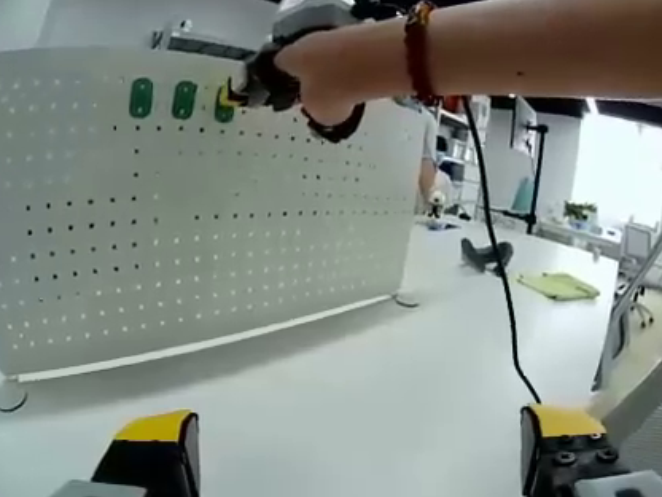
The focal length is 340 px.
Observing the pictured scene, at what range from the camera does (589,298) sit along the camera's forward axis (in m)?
0.751

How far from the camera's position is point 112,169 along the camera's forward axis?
0.980 ft

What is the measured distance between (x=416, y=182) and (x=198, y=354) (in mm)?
488

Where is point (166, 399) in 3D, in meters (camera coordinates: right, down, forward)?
(-0.185, 0.163, 0.314)

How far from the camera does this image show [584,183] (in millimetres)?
4182

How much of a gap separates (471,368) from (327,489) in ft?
0.948

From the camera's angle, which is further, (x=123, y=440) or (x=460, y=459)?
(x=460, y=459)

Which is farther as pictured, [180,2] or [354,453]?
[180,2]

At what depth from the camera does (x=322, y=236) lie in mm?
516

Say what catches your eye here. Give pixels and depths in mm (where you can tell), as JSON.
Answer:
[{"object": "black cable", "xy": [498, 262]}, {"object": "upright white pegboard", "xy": [155, 217], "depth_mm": 346}]

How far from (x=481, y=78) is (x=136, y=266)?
0.379 m

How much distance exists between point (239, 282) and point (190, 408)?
0.604 ft

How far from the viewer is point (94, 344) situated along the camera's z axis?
322 millimetres

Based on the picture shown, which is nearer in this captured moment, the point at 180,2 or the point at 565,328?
the point at 565,328

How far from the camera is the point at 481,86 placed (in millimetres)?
149

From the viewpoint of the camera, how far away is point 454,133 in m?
4.441

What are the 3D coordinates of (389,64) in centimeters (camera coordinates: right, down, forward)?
(3.0, -10.1, 16.4)

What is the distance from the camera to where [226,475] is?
233 mm
